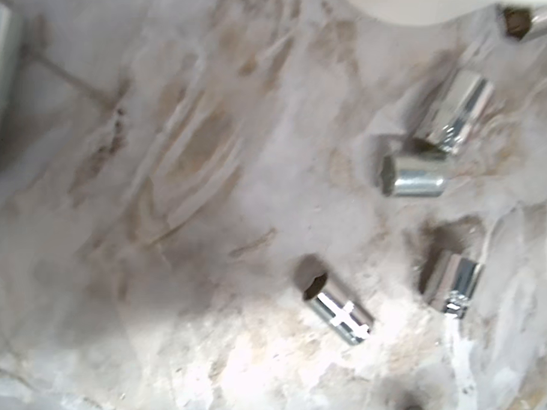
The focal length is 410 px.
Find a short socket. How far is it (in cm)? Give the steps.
Location: (413, 173)
Opposite edges: (380, 174), (448, 174)
Size in pixels = 448 - 380 = 68 px
Physical size ~ 2.3 cm
Distance from the camera = focal length * physical size / size in pixels = 410 * 2.3 / 68 = 13.9 cm
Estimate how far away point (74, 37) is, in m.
0.12
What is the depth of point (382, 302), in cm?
15.7
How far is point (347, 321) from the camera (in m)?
0.14
